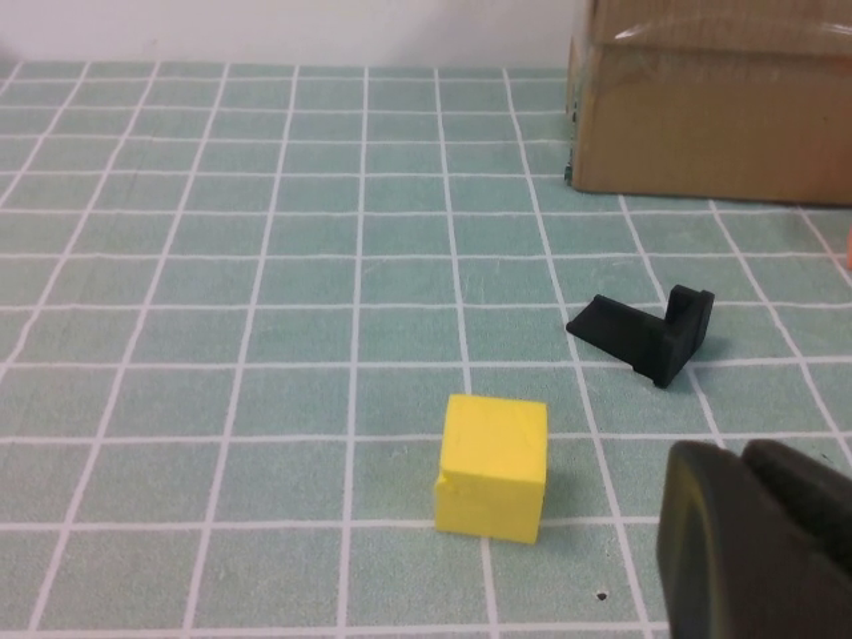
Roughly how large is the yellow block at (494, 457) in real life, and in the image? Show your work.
Physical span: about 4.8 cm
Edges: (483, 537), (503, 399)
Span in the image = sqrt((503 - 483)^2 + (537 - 399)^2) = 139 px
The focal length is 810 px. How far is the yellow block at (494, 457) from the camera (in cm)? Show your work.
Depth = focal length * physical span / span in the image = 810 * 4.8 / 139 = 28.0 cm
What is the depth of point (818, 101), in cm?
40.0
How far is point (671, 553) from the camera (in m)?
0.112
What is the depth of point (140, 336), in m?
0.359
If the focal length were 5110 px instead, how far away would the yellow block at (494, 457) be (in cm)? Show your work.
Depth = focal length * physical span / span in the image = 5110 * 4.8 / 139 = 176.5 cm
